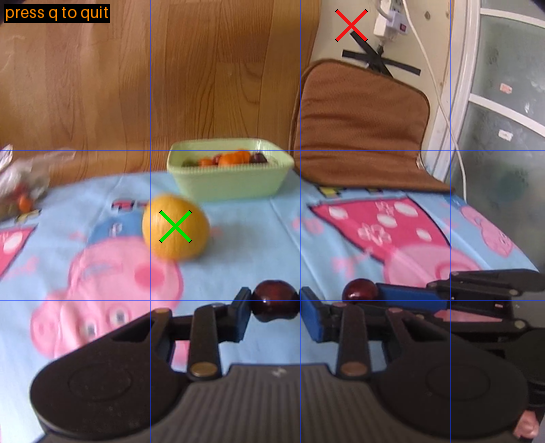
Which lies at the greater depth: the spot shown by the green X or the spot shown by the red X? the spot shown by the red X
